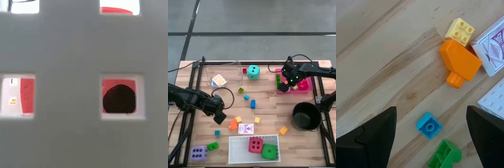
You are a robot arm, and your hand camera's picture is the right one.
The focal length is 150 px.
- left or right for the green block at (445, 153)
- Right.
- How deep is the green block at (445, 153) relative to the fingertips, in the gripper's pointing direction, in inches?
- Roughly 4.5 inches ahead of the tips.
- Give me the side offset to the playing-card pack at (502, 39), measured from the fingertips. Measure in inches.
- Best guess: 4.9 inches to the right.
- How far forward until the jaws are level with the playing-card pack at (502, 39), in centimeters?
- About 16.0 centimeters, forward only.
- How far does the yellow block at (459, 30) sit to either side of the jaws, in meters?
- Approximately 0.050 meters to the right.
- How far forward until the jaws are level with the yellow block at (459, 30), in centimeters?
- 14.5 centimeters.
